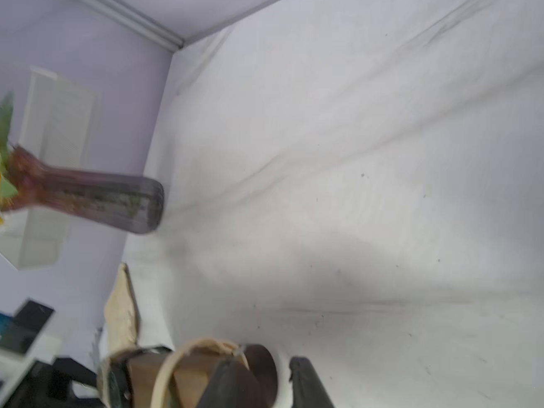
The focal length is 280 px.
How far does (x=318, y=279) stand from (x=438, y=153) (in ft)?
0.346

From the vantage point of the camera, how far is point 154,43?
0.631 meters

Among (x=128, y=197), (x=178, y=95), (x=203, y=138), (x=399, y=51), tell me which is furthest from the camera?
(x=178, y=95)

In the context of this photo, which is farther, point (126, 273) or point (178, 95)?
point (126, 273)

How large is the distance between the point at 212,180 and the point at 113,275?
1.769 feet

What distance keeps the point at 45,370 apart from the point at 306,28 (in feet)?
1.341

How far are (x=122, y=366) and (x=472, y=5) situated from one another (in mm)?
331

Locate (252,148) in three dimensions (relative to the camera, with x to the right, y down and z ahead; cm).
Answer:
(-2.1, -5.5, 30.4)

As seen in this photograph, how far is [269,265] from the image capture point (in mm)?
246

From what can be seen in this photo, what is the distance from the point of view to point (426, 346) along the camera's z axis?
5.65 inches

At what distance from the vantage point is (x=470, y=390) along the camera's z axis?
0.127 m

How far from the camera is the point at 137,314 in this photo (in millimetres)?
499

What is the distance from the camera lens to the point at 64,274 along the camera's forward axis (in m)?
0.660

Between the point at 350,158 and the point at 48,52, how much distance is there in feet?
2.108

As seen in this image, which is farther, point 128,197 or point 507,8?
point 128,197

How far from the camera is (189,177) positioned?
42.8 cm

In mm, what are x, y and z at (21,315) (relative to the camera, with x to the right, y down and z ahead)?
(-222, 92, 236)

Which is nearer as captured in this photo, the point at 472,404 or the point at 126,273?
the point at 472,404

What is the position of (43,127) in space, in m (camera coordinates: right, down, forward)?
(-0.376, -0.117, 0.450)

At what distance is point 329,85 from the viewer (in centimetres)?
23.4

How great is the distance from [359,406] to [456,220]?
4.42 inches

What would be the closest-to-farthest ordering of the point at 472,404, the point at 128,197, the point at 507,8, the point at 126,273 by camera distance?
the point at 472,404
the point at 507,8
the point at 128,197
the point at 126,273

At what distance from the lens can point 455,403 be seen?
130 mm
